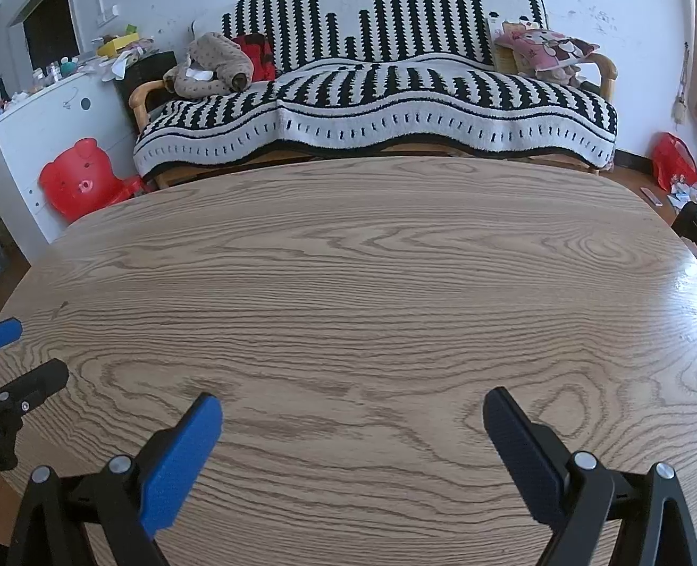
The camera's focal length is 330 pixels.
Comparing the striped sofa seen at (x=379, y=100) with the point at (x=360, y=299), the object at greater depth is the striped sofa seen at (x=379, y=100).
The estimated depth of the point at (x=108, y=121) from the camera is 115 cm.
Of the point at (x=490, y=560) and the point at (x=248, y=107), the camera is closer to the point at (x=490, y=560).
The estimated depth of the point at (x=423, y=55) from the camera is 105 cm.
